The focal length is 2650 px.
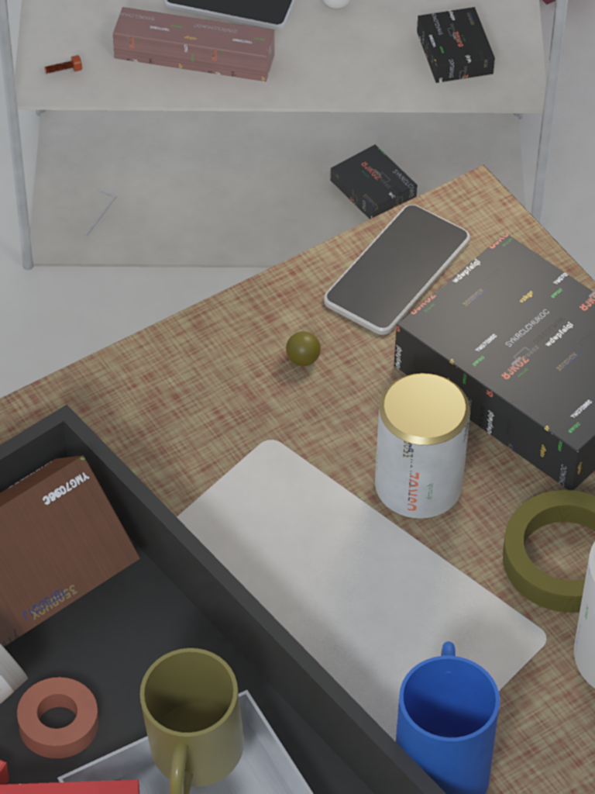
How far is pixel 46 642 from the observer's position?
7.016 feet

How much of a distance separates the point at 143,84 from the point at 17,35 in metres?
0.513

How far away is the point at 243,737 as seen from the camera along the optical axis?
2026mm

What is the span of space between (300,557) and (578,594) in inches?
9.11

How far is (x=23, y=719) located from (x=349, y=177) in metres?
1.461

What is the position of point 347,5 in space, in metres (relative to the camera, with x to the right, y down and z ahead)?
(0.061, -0.478, 3.235)

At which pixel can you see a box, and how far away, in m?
(514,354), 2.261 m

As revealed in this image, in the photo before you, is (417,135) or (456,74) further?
(417,135)

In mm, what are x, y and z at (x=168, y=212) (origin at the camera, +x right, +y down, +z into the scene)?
(-165, -236, 3395)

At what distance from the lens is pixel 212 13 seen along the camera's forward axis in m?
3.213

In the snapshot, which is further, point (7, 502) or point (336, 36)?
point (336, 36)

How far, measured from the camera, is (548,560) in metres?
2.198

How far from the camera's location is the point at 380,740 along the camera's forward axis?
200.1 centimetres

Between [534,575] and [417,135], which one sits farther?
[417,135]

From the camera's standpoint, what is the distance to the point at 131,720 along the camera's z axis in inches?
82.41

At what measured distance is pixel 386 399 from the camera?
7.092 ft

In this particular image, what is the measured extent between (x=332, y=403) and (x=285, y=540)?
152 millimetres

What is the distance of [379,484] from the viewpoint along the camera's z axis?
2218mm

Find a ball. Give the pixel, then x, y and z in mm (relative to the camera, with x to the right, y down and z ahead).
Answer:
[303, 348], at (5, -42, 2302)
